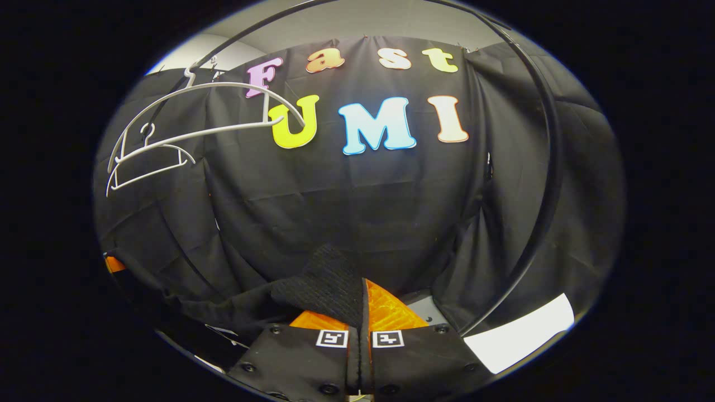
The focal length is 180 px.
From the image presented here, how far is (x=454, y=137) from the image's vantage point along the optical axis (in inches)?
28.35

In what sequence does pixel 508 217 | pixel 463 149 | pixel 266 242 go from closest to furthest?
pixel 508 217 → pixel 463 149 → pixel 266 242

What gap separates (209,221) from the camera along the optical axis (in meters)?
0.810

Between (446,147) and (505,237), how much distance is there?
573 mm

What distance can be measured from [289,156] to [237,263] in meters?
0.821

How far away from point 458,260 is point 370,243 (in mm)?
547

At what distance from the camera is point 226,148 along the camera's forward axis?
2.602ft

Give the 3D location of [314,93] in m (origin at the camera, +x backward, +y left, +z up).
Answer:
(-0.754, 0.242, 0.677)

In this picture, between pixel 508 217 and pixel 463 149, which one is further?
pixel 463 149

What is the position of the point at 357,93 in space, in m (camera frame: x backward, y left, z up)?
(-0.736, 0.012, 0.640)

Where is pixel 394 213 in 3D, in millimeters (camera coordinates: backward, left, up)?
(-862, -172, -42)

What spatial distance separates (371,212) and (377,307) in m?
0.776

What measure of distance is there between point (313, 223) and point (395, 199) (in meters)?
0.447

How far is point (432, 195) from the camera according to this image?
2.660ft

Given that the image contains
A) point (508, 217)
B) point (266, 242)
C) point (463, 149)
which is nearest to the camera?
point (508, 217)

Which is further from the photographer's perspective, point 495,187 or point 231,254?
point 231,254

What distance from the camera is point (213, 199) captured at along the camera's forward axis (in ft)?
2.725

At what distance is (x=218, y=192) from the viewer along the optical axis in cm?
83.1

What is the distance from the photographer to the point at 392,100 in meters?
0.726

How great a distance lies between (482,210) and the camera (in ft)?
2.600

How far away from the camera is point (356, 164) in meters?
0.820

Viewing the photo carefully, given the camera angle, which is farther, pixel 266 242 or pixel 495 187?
pixel 266 242

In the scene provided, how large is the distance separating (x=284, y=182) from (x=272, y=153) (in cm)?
19.1
